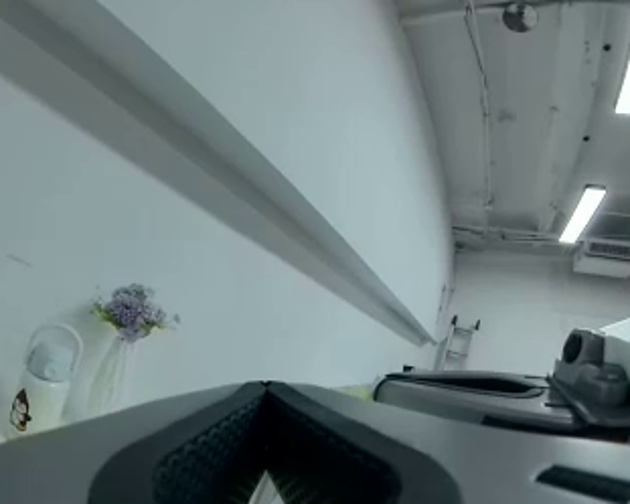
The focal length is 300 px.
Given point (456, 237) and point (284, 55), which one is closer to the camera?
point (284, 55)

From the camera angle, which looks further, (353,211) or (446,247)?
(446,247)

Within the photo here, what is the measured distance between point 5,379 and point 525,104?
11.406 ft

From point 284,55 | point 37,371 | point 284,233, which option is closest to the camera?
point 37,371

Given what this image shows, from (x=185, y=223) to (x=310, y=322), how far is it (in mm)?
806

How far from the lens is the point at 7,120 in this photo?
340 mm

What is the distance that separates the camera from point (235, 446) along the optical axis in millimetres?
85

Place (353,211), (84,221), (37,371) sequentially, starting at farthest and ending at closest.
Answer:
(353,211) → (84,221) → (37,371)

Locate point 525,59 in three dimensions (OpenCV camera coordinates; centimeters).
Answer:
(167.5, -143.8, 193.1)

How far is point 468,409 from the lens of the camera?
0.421 feet

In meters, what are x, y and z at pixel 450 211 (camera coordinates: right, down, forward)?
(1.842, -0.532, 4.037)

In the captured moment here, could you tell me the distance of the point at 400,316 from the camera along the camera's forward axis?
106.59 inches

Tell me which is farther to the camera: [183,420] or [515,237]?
[515,237]

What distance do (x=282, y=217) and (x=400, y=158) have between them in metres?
1.01

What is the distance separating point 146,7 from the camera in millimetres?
392

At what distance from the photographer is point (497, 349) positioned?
13.567 feet

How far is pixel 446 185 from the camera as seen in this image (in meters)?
3.53

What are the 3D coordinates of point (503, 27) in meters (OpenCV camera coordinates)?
(1.397, -1.556, 1.740)

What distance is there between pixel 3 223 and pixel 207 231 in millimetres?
488

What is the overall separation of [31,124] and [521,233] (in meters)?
5.06

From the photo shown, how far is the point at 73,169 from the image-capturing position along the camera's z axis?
464mm

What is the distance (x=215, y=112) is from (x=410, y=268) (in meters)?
1.90

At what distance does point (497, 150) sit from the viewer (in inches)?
116.02
